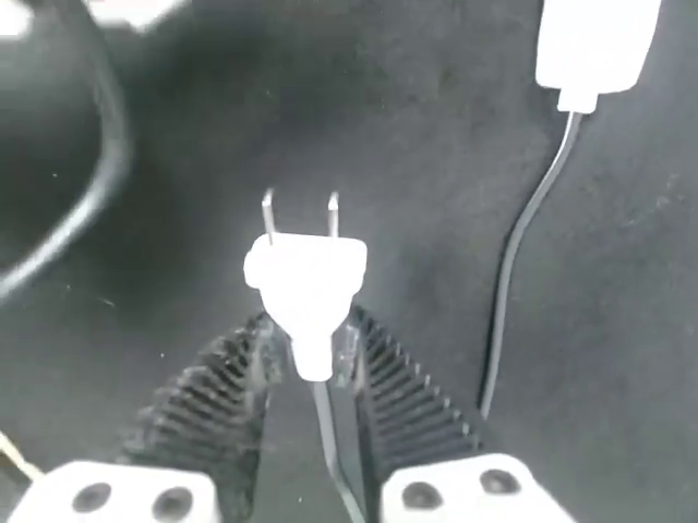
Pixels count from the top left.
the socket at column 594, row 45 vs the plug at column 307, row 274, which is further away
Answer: socket
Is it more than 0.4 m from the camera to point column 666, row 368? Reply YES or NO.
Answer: NO
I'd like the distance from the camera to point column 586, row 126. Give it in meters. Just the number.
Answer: 0.181
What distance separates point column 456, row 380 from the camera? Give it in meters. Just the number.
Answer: 0.206
